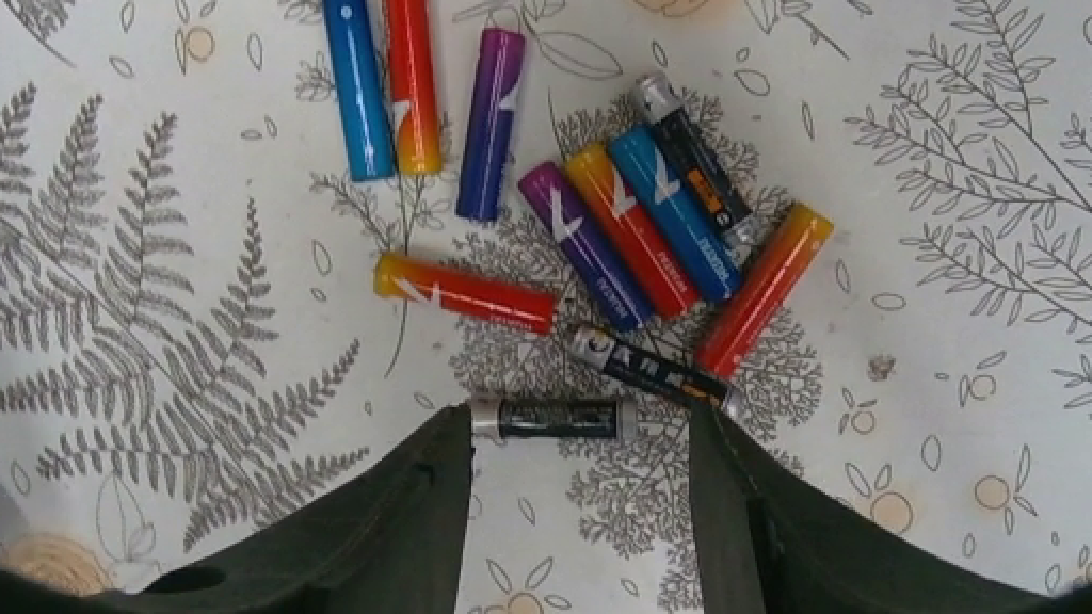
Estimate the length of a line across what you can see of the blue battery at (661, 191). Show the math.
Real size ≈ 4.3 cm
Edge pixels: (624, 135), (730, 297)
Apparent size = √((730 - 624)² + (297 - 135)²) = 194 px
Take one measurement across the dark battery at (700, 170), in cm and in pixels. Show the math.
Real size ≈ 4.4 cm
Edge pixels: (642, 79), (749, 246)
Apparent size = √((749 - 642)² + (246 - 79)²) = 198 px
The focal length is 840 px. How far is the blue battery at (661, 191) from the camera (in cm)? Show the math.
Distance = focal length × real size / apparent size = 840 × 4.3 / 194 = 18.6 cm
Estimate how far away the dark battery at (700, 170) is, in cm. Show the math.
Distance = focal length × real size / apparent size = 840 × 4.4 / 198 = 18.7 cm
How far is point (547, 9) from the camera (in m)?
0.19
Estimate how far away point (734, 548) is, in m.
0.10
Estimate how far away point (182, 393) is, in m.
0.22
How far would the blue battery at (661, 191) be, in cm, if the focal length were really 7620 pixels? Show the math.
Distance = focal length × real size / apparent size = 7620 × 4.3 / 194 = 168.9 cm
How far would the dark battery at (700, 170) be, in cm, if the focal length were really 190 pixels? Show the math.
Distance = focal length × real size / apparent size = 190 × 4.4 / 198 = 4.2 cm
